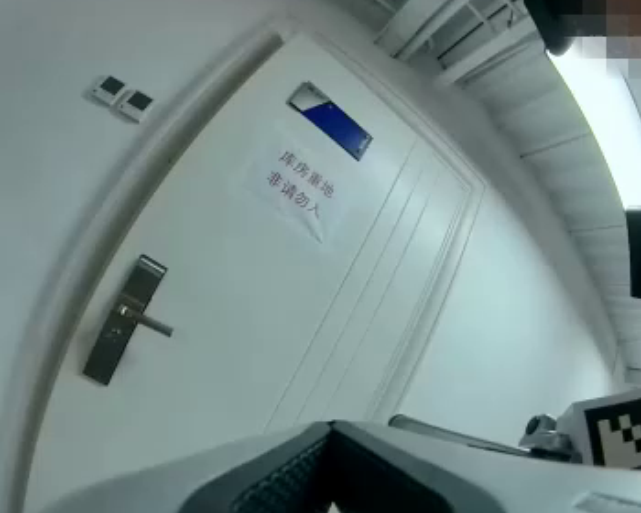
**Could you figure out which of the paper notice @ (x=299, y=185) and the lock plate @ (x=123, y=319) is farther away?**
paper notice

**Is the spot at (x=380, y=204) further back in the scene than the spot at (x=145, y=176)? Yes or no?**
Yes

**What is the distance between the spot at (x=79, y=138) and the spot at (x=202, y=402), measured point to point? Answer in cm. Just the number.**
80.5

